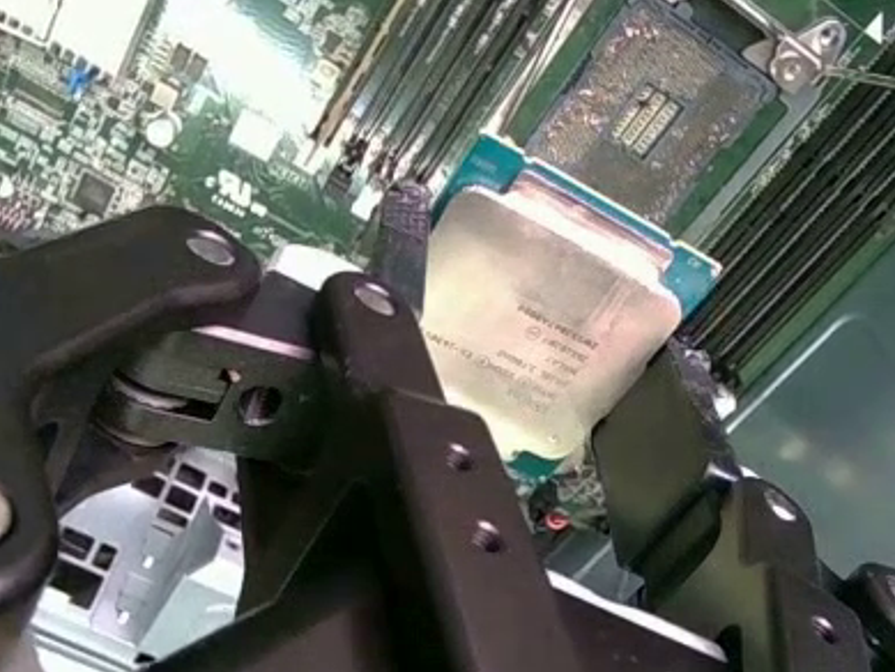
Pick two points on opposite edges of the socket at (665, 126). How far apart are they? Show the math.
Real size: about 4.9 cm
Endpoints: (583, 65), (714, 163)
Apparent size = sqrt((714 - 583)^2 + (163 - 65)^2) = 164 px
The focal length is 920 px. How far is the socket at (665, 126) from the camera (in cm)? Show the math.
Depth = focal length * real size / apparent size = 920 * 4.9 / 164 = 27.5 cm
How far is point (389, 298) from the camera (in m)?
0.113
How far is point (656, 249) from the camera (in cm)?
14.4
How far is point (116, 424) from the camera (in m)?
0.099
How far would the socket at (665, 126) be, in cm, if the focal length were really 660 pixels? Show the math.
Depth = focal length * real size / apparent size = 660 * 4.9 / 164 = 19.7 cm
